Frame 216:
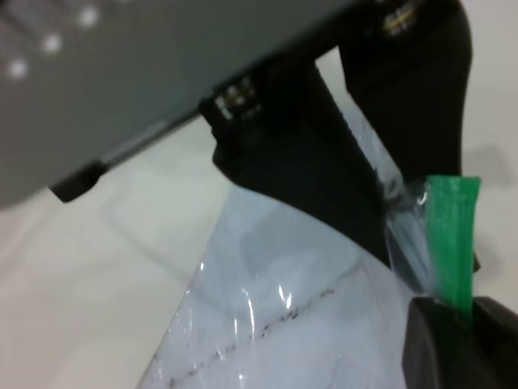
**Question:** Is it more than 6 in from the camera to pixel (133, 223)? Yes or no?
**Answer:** yes

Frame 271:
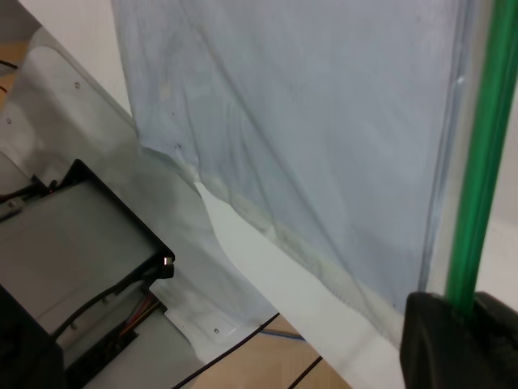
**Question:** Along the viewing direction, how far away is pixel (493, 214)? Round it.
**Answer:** ~9 in

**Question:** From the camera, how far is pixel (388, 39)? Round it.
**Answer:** ~9 in

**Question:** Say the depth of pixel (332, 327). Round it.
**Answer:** ~12 in

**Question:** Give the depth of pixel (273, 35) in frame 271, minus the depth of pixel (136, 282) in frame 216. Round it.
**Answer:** -3 in

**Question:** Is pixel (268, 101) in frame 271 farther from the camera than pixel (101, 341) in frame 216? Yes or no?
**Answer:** no

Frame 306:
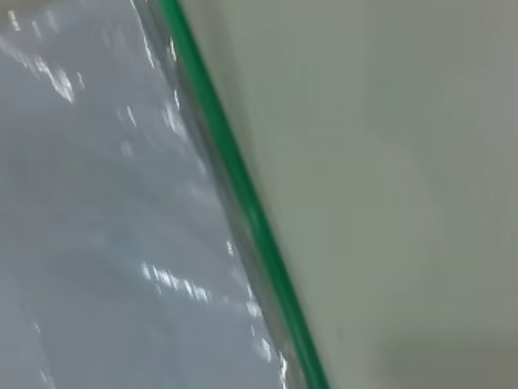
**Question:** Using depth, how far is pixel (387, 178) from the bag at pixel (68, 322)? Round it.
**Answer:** ~7 in

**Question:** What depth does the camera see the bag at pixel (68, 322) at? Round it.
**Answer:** ~18 in

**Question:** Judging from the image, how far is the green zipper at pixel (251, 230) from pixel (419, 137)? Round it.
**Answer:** ~4 in

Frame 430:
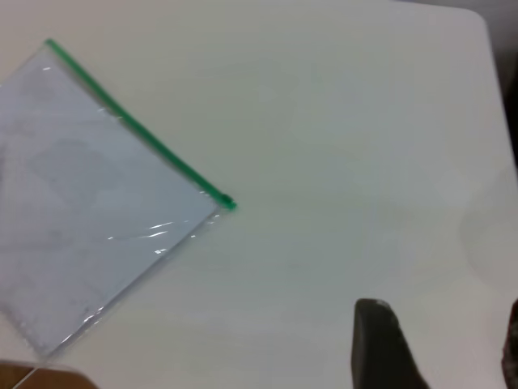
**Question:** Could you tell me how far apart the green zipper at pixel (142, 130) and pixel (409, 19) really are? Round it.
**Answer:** ~16 in

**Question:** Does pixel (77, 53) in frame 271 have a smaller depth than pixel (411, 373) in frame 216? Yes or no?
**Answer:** no

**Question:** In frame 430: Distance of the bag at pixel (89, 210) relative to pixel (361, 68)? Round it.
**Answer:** ~15 in

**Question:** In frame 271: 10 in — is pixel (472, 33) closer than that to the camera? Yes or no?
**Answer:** yes

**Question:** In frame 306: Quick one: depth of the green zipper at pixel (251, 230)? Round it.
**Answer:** ~18 in

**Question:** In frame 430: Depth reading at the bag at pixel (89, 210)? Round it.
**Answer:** ~21 in

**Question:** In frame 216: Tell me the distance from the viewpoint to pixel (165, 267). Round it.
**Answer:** ~13 in

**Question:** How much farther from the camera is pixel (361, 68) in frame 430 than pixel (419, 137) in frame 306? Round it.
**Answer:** 8 in

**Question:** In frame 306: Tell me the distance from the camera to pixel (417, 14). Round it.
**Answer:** ~18 in

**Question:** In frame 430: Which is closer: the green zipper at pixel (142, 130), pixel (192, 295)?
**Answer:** pixel (192, 295)

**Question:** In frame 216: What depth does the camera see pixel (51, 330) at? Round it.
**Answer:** ~13 in

